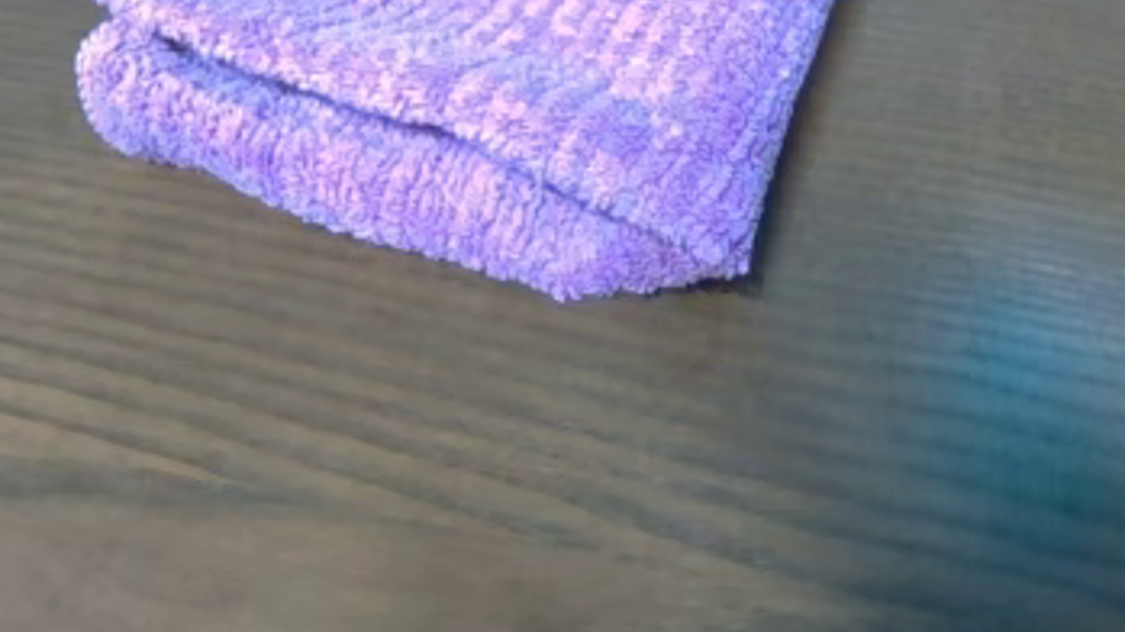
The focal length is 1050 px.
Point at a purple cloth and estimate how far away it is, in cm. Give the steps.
Position in the image: (472, 43)
Edges: (78, 74), (801, 74)
Size in the image = 801 − 78 = 723 px
True size ≈ 15.1 cm
Depth = focal length × true size ÷ size in the image = 1050 × 15.1 ÷ 723 = 21.9 cm
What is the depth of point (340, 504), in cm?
19.7
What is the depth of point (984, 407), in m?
0.200
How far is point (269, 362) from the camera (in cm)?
21.2
